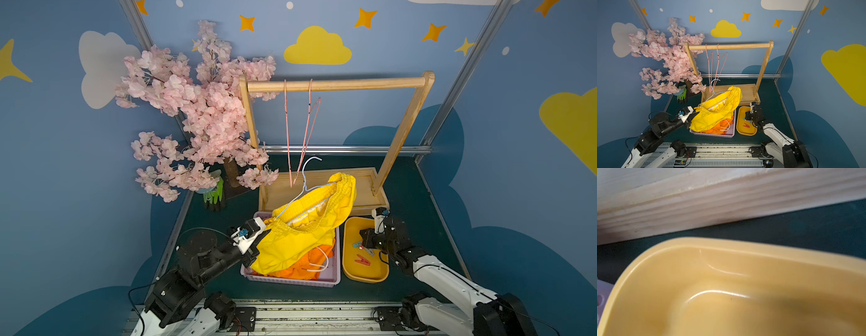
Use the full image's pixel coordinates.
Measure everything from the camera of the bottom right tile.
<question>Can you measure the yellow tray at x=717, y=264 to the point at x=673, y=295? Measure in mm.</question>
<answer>50mm</answer>
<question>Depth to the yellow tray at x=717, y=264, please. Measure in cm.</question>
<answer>12.5cm</answer>
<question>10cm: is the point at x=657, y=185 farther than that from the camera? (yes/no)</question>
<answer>yes</answer>
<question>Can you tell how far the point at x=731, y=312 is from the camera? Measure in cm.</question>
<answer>15.1cm</answer>
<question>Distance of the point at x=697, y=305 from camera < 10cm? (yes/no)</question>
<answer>no</answer>
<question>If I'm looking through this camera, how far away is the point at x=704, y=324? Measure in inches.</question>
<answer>6.0in</answer>
